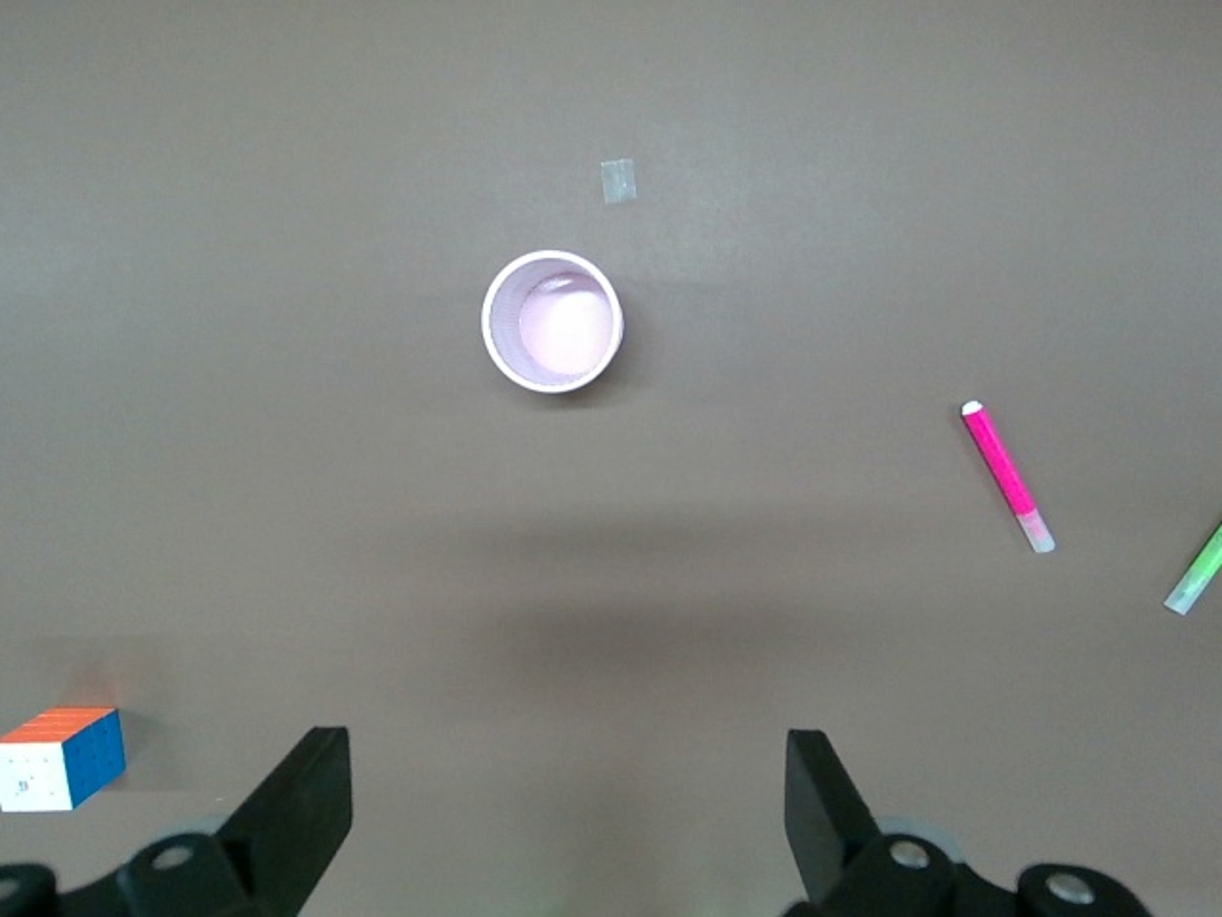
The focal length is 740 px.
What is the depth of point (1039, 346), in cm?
55.4
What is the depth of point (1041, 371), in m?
0.557
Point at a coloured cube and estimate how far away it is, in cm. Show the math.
Location: (63, 757)
Edges: (63, 709), (63, 810)
Apparent size = 810 - 709 = 101 px
True size: about 8.5 cm
Depth = focal length * true size / apparent size = 740 * 8.5 / 101 = 62.3 cm
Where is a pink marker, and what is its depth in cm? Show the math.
Location: (1009, 476)
Edges: (967, 401), (1046, 552)
Apparent size = sqrt((1046 - 967)^2 + (552 - 401)^2) = 170 px
True size: about 13.7 cm
Depth = focal length * true size / apparent size = 740 * 13.7 / 170 = 59.6 cm
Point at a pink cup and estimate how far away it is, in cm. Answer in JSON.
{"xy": [550, 321], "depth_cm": 56.6}
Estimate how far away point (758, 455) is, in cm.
58.0
